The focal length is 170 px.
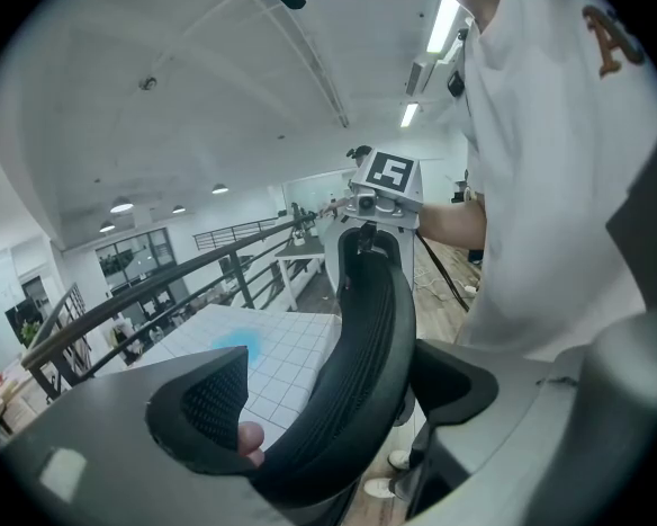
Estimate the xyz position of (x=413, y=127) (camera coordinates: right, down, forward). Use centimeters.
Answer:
(259.4, -404.4, 399.3)

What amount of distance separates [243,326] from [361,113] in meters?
5.368

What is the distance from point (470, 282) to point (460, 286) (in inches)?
9.27

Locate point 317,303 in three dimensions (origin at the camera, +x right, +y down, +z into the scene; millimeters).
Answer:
(-144, 554, 2288)

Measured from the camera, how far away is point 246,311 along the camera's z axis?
34.71 inches

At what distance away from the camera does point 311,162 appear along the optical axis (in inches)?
202.00

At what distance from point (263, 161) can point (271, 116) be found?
6.834 feet

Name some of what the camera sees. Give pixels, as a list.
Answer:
- backrest (371, 338)

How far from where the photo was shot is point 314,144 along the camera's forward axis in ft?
15.803

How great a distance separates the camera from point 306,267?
3225 millimetres

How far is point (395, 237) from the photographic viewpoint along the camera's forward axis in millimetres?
210

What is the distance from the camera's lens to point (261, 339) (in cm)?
66.3

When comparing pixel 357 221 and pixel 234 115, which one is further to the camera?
pixel 234 115

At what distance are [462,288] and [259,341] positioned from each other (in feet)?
8.035

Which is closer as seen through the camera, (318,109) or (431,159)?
(318,109)

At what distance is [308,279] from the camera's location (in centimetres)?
288.2

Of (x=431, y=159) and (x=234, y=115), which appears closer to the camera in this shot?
(x=234, y=115)

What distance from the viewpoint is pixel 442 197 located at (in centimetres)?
461.6
